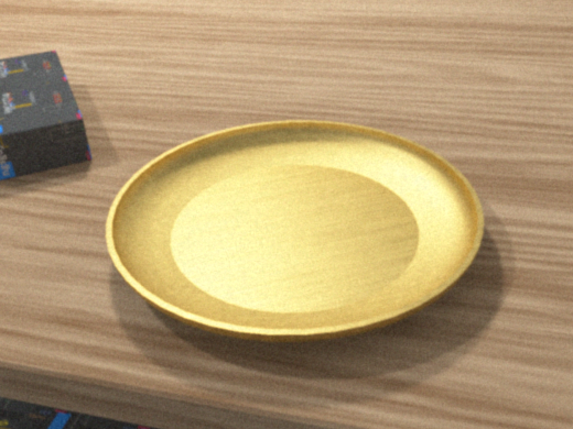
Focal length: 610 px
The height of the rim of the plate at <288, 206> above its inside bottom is 2.1 cm.
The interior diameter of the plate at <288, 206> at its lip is 23.6 cm.
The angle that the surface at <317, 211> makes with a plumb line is 90°.
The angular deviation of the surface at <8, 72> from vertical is 90°.
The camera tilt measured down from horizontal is 35°.
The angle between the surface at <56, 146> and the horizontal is 90°.
